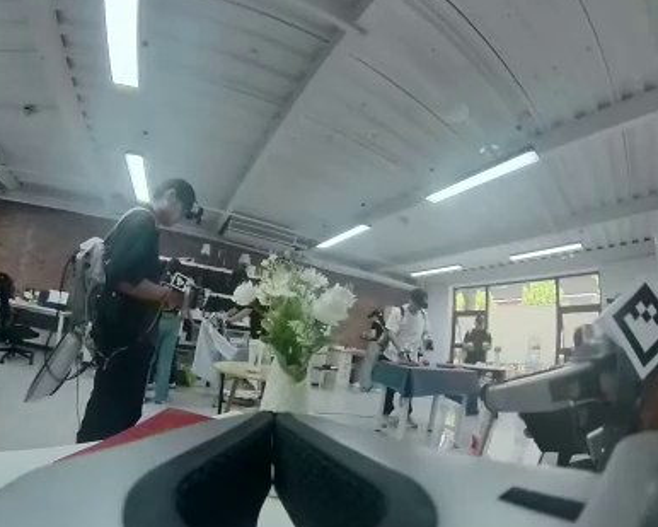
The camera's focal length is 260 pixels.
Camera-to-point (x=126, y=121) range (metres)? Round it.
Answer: 2.0 metres.
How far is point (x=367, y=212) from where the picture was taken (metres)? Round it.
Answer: 4.0 metres.
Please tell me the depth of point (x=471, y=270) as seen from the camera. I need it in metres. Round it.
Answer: 5.0 metres.
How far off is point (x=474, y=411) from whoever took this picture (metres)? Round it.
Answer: 3.4 metres.
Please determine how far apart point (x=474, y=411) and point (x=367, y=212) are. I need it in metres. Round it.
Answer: 3.4 metres.
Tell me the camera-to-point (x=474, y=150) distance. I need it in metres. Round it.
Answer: 2.5 metres.
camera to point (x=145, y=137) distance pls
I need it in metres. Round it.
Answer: 2.3 metres.
